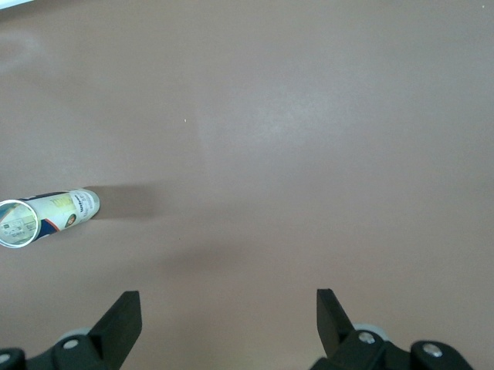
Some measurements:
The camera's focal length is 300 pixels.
Ignoring left-right and up-down, how far ahead of the fingers along the tool axis is the can?
about 31.0cm

how far left-right is the can relative to the hand
left by 30.7cm

